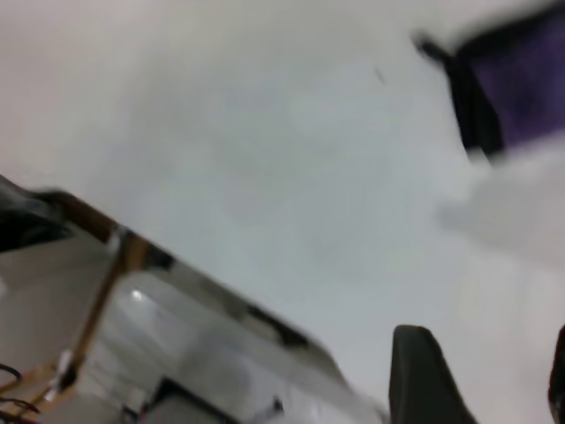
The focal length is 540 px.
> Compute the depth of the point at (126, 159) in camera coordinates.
roughly 21.2 in
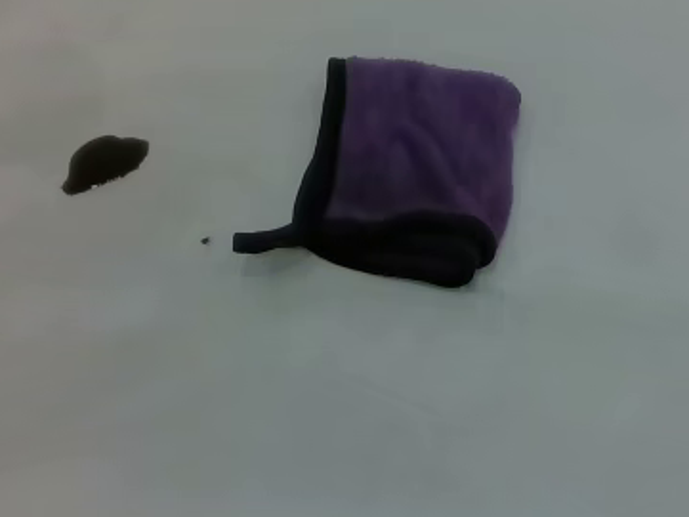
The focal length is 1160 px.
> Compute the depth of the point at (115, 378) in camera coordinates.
roughly 21.7 in
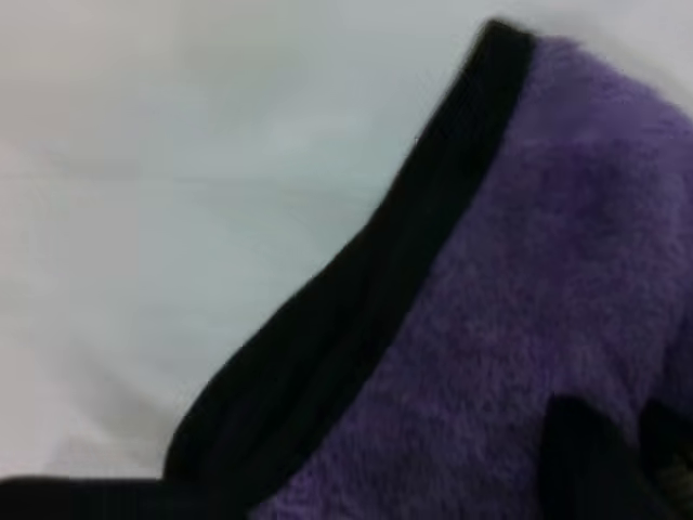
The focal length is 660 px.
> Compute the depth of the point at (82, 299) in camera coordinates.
roughly 5.8 in
